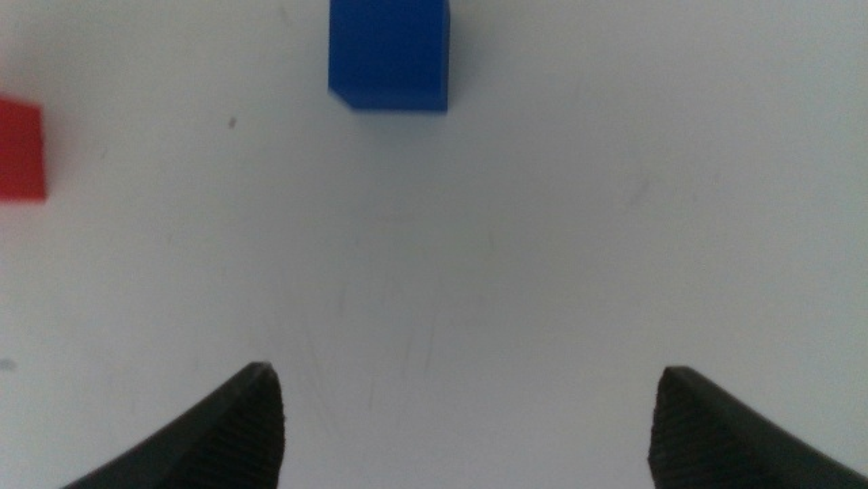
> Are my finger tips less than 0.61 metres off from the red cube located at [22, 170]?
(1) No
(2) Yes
2
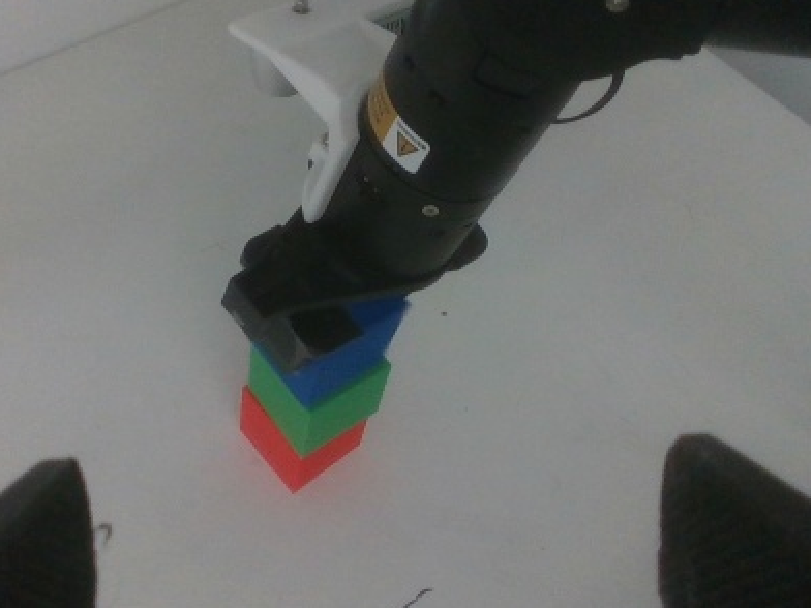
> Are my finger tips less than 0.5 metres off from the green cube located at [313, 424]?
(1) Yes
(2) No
1
